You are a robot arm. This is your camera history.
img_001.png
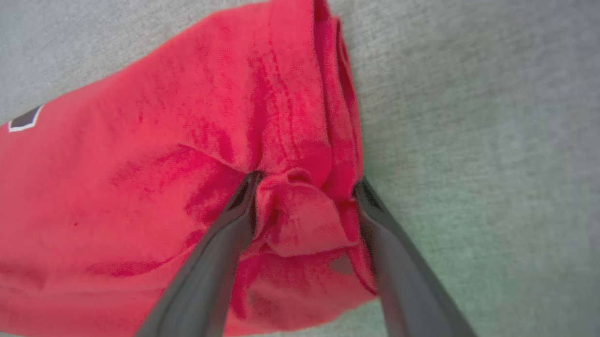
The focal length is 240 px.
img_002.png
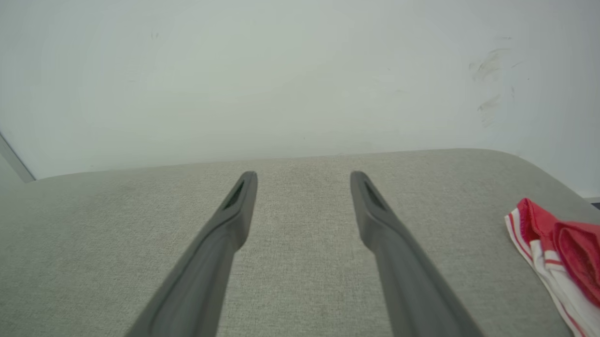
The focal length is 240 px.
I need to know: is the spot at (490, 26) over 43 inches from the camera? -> No
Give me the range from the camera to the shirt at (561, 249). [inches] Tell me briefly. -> Roughly 7.7 inches from the viewpoint.
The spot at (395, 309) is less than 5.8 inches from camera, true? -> Yes
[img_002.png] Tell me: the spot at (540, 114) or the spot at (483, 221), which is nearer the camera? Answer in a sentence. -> Pretty sure it's the spot at (483, 221).
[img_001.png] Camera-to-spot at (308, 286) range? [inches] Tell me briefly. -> Somewhere near 3.7 inches.
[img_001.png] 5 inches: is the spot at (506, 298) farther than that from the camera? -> No
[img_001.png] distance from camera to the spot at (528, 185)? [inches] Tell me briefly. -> Maybe 3.0 inches.
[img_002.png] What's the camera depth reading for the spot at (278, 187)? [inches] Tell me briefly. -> Estimated at 14.8 inches.
